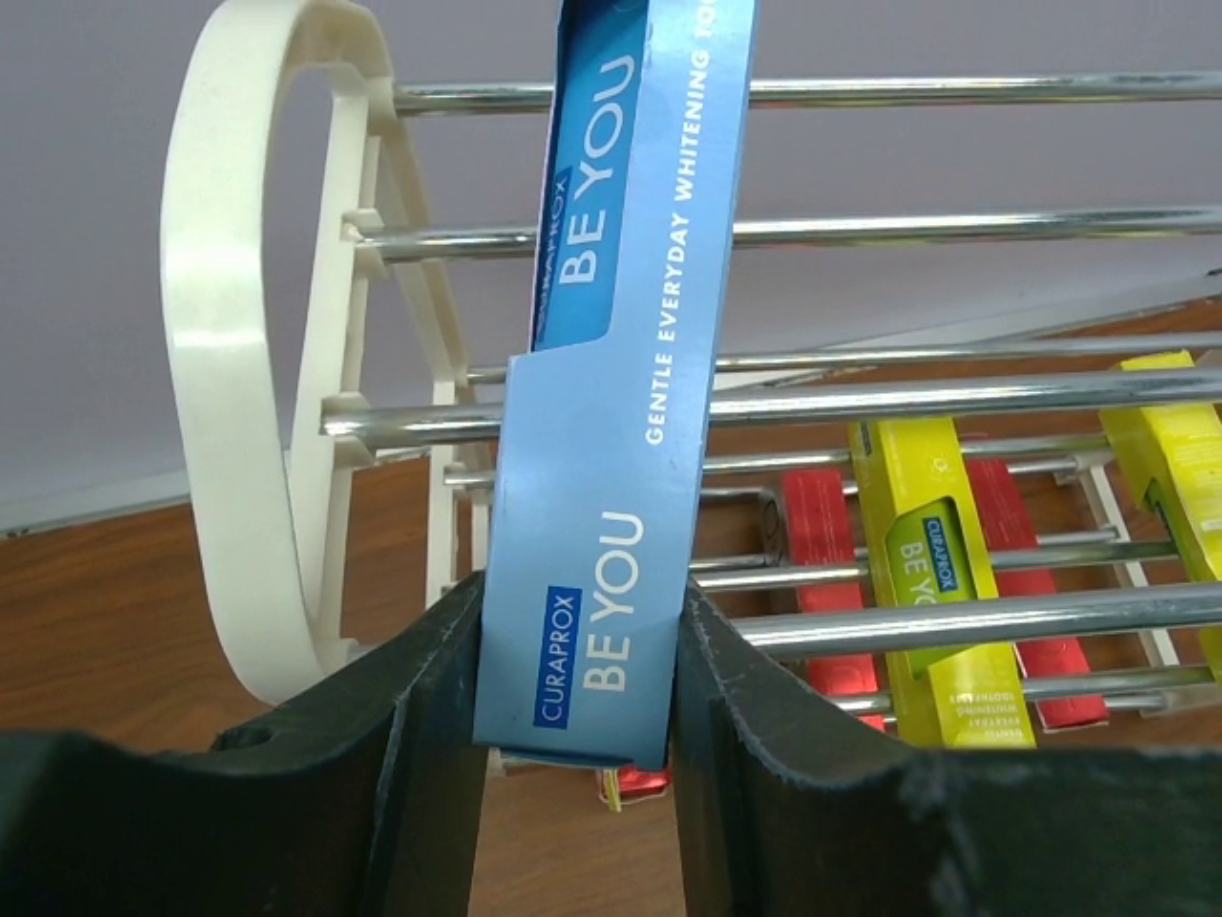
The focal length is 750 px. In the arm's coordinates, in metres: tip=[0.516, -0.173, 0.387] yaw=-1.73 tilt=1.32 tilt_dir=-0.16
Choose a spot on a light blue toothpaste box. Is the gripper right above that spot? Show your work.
Light blue toothpaste box: pixel (619, 363)
Spot straight below the gripper: (582, 587)
Error right in the image ≈ 0.006 m
Error up in the image ≈ 0.025 m
Image right, in the arm's axes = (cos(yaw), sin(yaw)) = (cos(-1.73), sin(-1.73)) = (-0.159, -0.987)
Image up, in the arm's axes = (-sin(yaw), cos(yaw)) = (0.987, -0.159)
Move = error right × image right + error up × image up = 0.006 × (-0.159, -0.987) + 0.025 × (0.987, -0.159) = (0.024, -0.010) m
Target = tip + move = (0.516, -0.173) + (0.024, -0.010) = (0.540, -0.183) m
Length of the move = √(0.024² + (-0.010)²) = 0.026 m
Lined up (within 0.02 m)? 0.026 ≥ 0.02, so no
